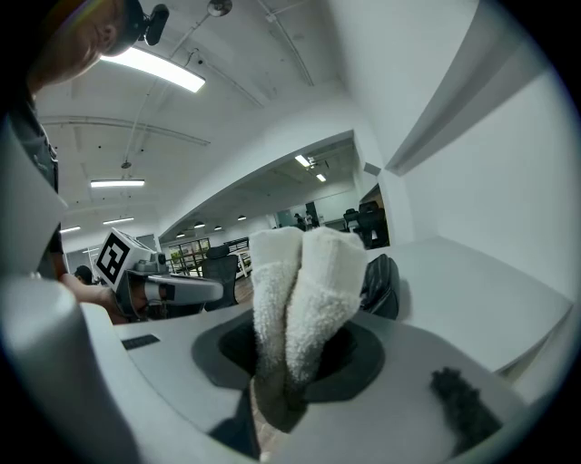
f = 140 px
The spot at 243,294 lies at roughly 260.6 cm from the camera.
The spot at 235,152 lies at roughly 233.8 cm from the camera.
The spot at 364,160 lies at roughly 151.4 cm from the camera.
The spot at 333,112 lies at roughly 154.2 cm from the camera.
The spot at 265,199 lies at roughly 606.6 cm from the camera.
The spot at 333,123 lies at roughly 157.6 cm from the camera.
